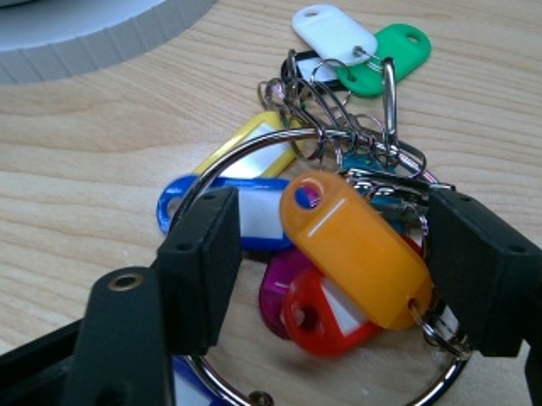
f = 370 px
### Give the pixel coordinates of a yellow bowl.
This image doesn't seem to have a yellow bowl in it.

